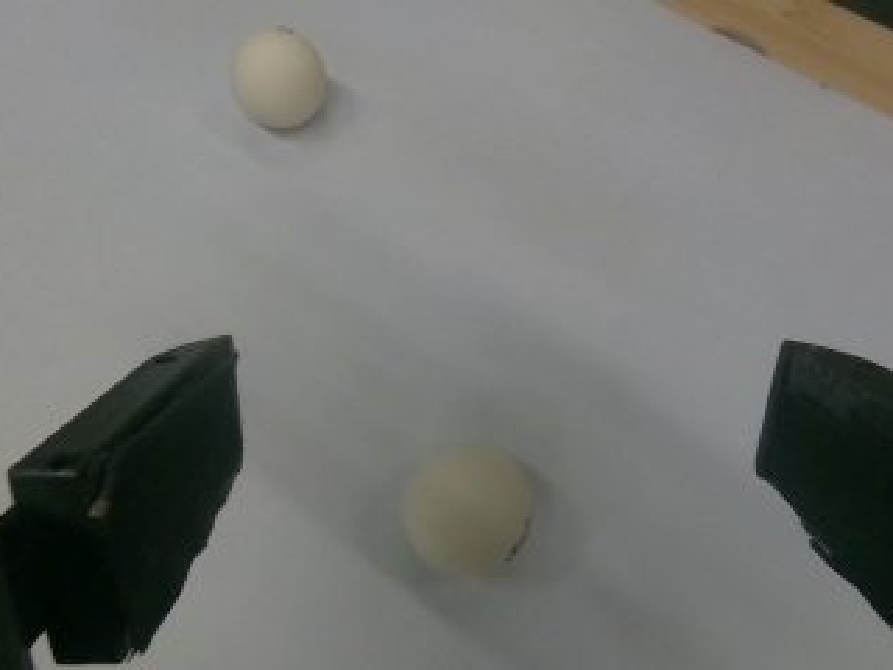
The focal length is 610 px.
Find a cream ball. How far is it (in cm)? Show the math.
Pixel: (470, 509)
Edge pixels: (403, 510), (534, 510)
Size in the image = 534 - 403 = 131 px
Actual size ≈ 3.9 cm
Depth = focal length * actual size / size in the image = 610 * 3.9 / 131 = 18.2 cm
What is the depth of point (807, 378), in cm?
8.1
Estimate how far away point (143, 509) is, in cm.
6.2
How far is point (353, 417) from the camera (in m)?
0.22
